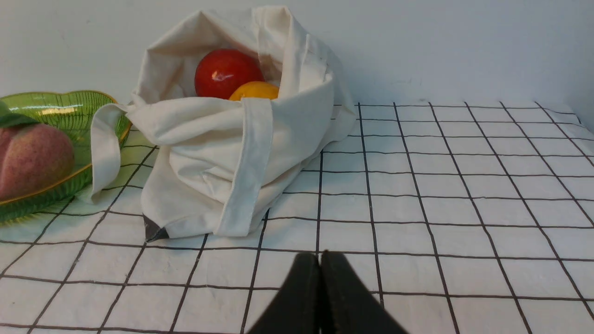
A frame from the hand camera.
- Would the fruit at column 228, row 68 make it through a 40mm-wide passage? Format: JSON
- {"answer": false}
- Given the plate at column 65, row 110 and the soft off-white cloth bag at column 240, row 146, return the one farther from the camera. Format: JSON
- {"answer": "plate"}
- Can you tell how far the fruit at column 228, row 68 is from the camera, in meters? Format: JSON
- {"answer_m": 0.484}
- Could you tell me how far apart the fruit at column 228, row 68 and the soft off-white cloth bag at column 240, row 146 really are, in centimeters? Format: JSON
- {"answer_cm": 14.0}
